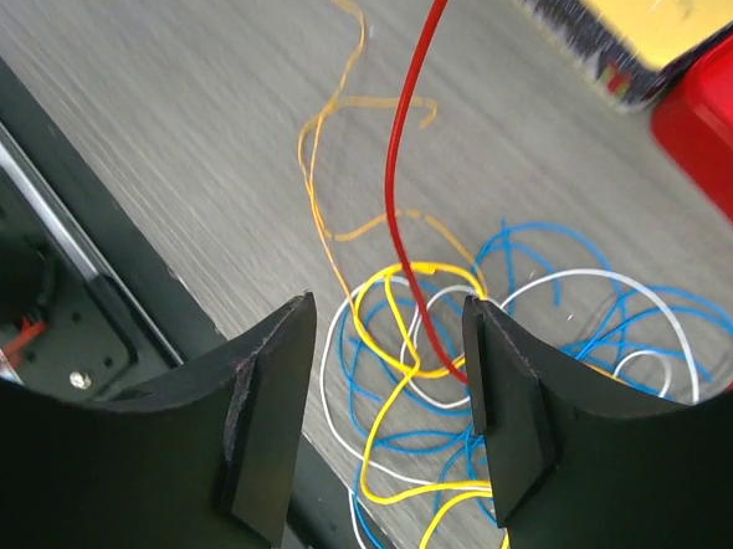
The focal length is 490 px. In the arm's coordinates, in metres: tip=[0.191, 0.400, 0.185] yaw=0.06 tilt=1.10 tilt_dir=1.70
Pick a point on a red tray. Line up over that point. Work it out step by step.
Red tray: at (716, 121)
Spot straight below the gripper: (427, 336)
Offset right in the image ≈ 0.158 m
Offset up in the image ≈ 0.109 m
Image right, in the arm's axes = (cos(yaw), sin(yaw)) = (cos(0.06), sin(0.06)) = (0.998, 0.060)
Image up, in the arm's axes = (-sin(yaw), cos(yaw)) = (-0.060, 0.998)
Move = offset right · image right + offset up · image up = 0.158 · (0.998, 0.060) + 0.109 · (-0.060, 0.998) = (0.151, 0.118) m
Target = tip + move = (0.191, 0.400) + (0.151, 0.118) = (0.342, 0.518) m
Distance to move = √(0.151² + 0.118²) = 0.192 m
Lined up already (within 0.02 m)? 0.192 ≥ 0.02, so no
